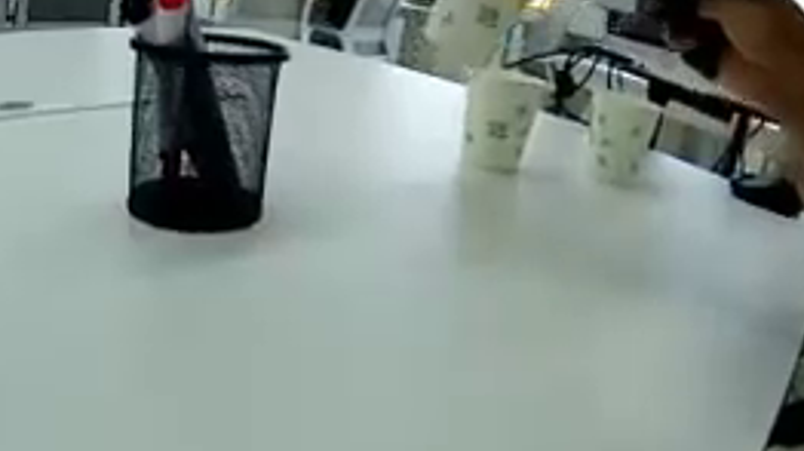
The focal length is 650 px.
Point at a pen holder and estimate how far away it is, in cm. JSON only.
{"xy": [201, 108], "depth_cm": 32.5}
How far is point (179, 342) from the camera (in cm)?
25.4
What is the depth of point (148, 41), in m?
0.313
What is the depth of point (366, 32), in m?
4.040
